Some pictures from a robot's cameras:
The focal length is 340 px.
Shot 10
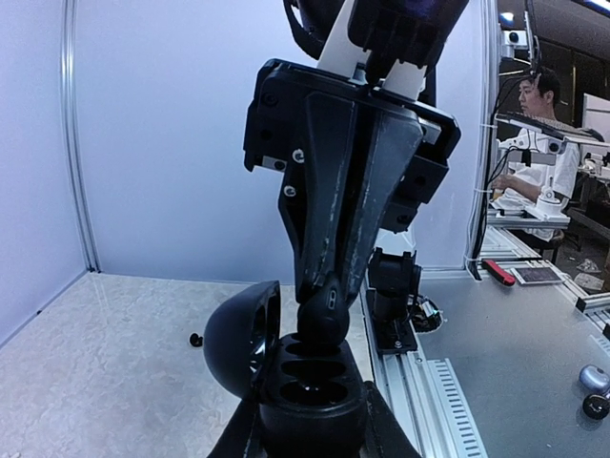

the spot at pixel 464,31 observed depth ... 61.4cm.
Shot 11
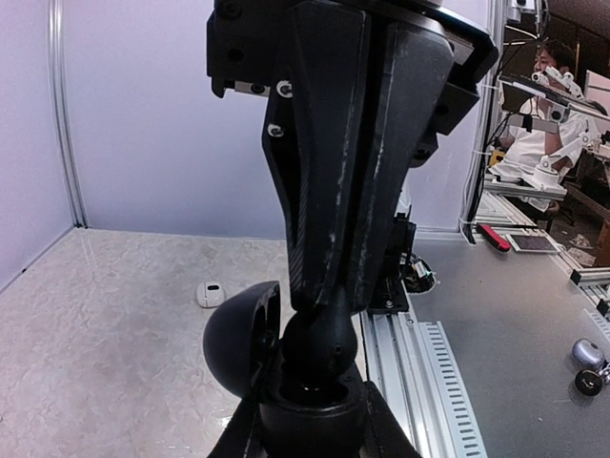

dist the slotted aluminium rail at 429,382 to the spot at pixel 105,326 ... 48.6cm.
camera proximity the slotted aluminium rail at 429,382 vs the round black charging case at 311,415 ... The round black charging case.
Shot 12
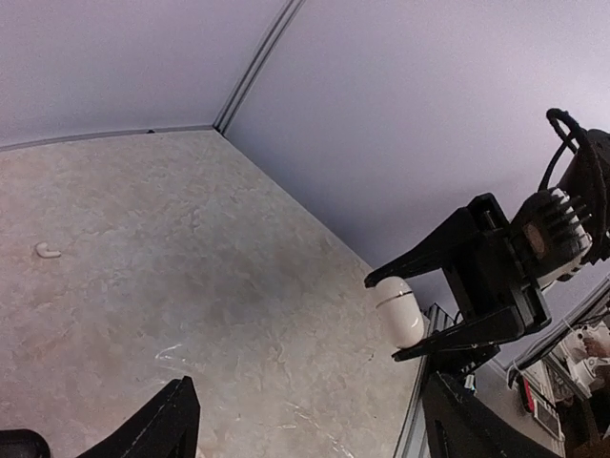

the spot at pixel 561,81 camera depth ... 52.5cm.
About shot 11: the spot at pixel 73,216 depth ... 78.9cm.
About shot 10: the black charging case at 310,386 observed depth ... 7.2cm.
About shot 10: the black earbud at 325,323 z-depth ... 9.5cm.
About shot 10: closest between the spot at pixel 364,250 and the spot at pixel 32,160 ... The spot at pixel 364,250.
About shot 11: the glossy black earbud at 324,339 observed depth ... 7.0cm.
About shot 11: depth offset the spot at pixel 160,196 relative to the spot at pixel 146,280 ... 20.6cm.
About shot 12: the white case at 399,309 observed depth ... 18.7cm.
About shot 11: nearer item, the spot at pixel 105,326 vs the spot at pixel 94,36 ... The spot at pixel 105,326.
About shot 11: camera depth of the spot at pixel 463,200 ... 75.8cm.
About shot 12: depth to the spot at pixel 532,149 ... 59.6cm.
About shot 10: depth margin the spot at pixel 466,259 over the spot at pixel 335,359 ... 70.5cm.
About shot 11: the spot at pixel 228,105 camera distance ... 68.3cm.
